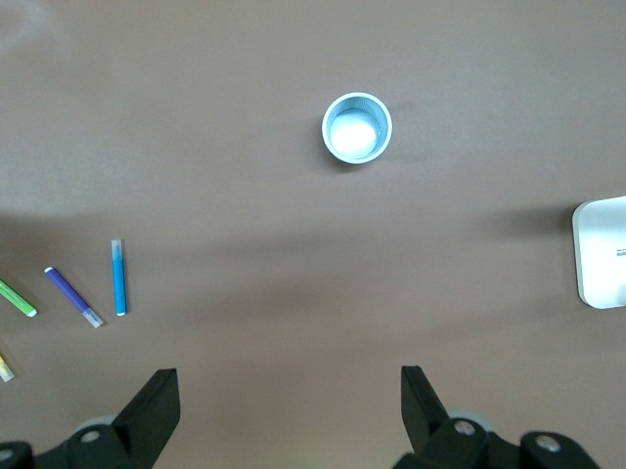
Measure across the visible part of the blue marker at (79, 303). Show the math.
Physical span ≈ 13.1 cm
Edges: (47, 268), (99, 325)
Span in the image = √((99 - 47)² + (325 - 268)²) = 77 px
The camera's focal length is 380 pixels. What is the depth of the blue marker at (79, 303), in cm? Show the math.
Distance from the camera = focal length · physical span / span in the image = 380 · 13.1 / 77 = 64.6 cm
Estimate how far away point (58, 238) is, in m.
0.643
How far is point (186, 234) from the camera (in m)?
0.626
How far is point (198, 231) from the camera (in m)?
0.623
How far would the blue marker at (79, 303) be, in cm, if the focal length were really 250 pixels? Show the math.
Distance from the camera = focal length · physical span / span in the image = 250 · 13.1 / 77 = 42.5 cm
